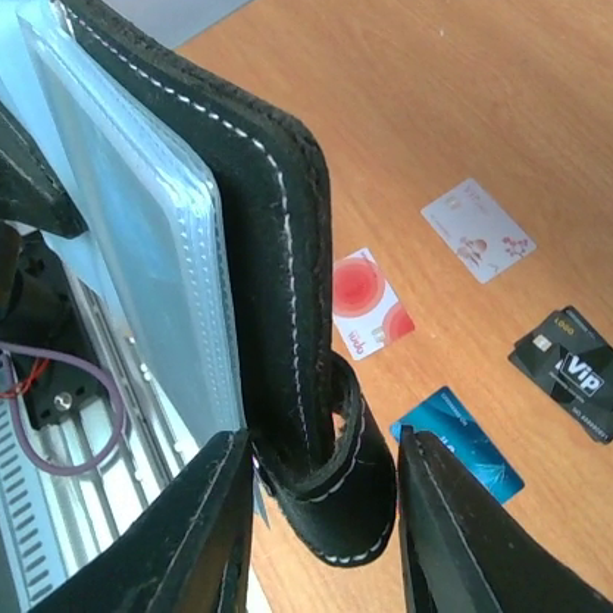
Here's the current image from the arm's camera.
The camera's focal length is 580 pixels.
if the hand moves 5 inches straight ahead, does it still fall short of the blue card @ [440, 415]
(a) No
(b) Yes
(b) Yes
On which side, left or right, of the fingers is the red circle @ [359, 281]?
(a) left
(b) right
(b) right
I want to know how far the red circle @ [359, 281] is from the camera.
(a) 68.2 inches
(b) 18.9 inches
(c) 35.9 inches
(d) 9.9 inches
(b) 18.9 inches
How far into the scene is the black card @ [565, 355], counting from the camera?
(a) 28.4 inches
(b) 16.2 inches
(b) 16.2 inches
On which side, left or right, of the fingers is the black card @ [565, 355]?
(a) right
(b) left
(a) right
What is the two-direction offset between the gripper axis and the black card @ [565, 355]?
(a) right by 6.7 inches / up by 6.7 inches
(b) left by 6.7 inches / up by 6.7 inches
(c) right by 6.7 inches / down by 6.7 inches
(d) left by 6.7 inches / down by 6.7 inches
(c) right by 6.7 inches / down by 6.7 inches
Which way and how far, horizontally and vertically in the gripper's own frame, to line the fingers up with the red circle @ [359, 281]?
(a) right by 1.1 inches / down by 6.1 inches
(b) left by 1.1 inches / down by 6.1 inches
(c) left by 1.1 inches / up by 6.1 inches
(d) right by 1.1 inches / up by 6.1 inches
(a) right by 1.1 inches / down by 6.1 inches
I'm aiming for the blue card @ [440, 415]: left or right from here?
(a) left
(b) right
(b) right
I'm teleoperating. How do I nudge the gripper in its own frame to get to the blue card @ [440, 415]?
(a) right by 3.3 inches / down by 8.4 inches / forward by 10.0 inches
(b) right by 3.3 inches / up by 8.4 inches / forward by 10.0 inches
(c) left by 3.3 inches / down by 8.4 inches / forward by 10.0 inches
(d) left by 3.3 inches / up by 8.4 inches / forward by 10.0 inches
(a) right by 3.3 inches / down by 8.4 inches / forward by 10.0 inches
